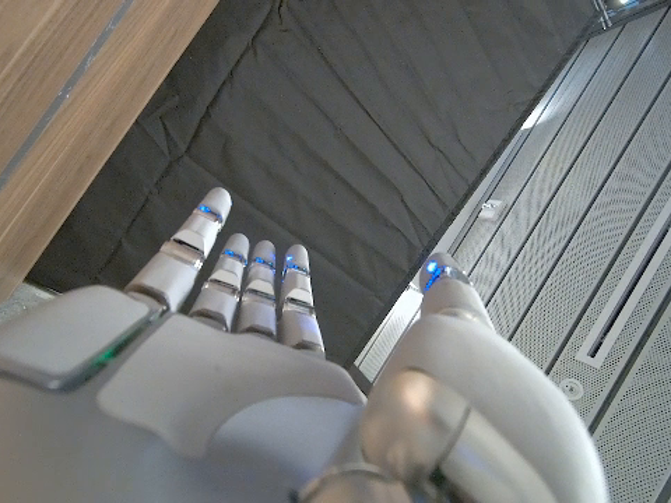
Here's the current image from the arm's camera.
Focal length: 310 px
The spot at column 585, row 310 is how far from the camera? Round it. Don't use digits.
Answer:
One hundred thirty-two centimetres
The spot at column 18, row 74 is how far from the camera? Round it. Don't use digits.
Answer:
Twenty-five centimetres
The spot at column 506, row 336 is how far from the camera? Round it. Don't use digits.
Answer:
One hundred fifty-two centimetres
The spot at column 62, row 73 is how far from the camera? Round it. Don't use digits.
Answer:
Thirty centimetres
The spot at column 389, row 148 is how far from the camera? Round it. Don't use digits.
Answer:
Ninety-two centimetres
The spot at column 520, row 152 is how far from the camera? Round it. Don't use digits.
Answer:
Two hundred ten centimetres
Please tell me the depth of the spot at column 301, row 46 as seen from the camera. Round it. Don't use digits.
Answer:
Seventy-five centimetres
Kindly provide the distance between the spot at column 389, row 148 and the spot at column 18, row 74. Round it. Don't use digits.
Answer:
Eighty-one centimetres
